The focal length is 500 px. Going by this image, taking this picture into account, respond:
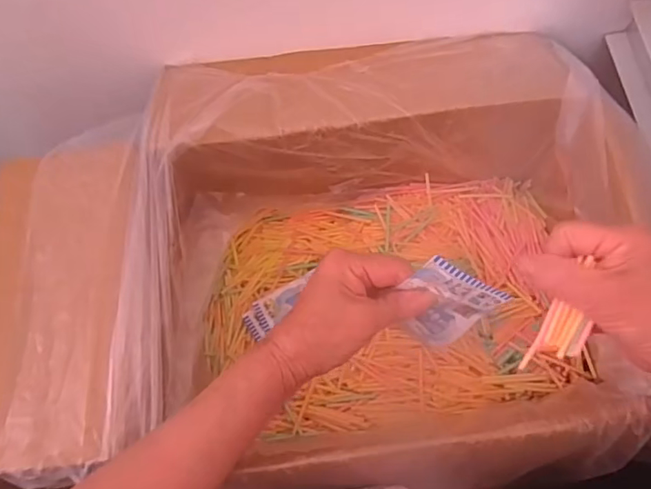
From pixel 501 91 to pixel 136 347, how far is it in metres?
0.362

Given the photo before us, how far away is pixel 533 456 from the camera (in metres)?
0.353

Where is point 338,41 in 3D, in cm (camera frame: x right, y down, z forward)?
(1.8, -26.4, 65.0)

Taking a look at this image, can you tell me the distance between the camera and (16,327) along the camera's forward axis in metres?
0.388

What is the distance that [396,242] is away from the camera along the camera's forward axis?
22.37 inches

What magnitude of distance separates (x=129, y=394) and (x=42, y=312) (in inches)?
3.69

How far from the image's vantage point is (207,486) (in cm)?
30.5

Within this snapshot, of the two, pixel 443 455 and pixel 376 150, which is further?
pixel 376 150

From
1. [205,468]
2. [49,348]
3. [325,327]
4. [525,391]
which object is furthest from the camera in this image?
[525,391]

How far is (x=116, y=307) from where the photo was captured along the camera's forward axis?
0.376m

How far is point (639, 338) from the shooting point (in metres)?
0.281

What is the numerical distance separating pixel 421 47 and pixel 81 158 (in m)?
0.320

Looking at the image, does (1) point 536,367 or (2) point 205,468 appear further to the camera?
(1) point 536,367

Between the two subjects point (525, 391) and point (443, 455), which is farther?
point (525, 391)

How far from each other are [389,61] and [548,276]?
0.839 ft

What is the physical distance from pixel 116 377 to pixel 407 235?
0.332 meters

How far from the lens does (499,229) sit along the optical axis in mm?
559

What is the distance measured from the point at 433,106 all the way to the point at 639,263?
0.691ft

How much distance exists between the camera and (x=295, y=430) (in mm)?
492

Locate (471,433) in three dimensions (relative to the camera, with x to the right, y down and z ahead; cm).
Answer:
(10.3, 13.3, 34.8)

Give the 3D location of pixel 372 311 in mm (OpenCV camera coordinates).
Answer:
(33, 46, 342)

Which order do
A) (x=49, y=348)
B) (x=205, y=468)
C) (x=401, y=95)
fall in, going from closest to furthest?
(x=205, y=468)
(x=49, y=348)
(x=401, y=95)

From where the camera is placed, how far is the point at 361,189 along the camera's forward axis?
56.3cm
